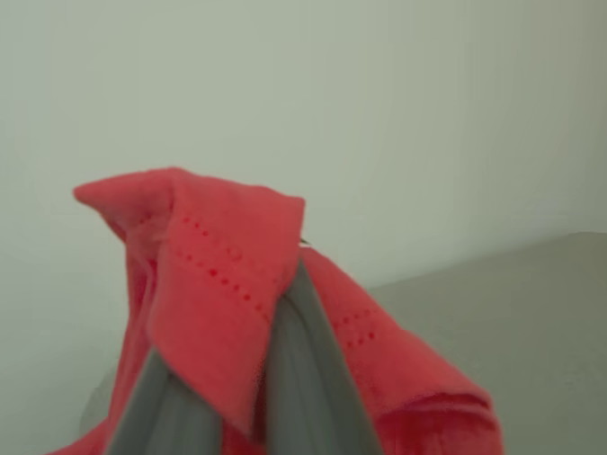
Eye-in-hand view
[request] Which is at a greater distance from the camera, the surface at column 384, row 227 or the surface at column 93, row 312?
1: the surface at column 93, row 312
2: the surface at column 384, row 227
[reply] 2
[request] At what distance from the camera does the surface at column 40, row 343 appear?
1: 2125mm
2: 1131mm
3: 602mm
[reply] 3
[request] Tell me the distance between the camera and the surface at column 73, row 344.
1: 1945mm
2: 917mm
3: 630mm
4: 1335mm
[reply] 3
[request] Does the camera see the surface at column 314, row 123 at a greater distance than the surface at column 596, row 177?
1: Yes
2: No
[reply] 2
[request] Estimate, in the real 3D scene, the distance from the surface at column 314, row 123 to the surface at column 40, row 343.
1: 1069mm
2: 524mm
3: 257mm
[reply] 2
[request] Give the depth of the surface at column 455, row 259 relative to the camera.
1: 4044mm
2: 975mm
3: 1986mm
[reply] 2
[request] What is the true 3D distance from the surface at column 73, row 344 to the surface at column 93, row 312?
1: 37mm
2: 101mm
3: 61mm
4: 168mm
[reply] 3
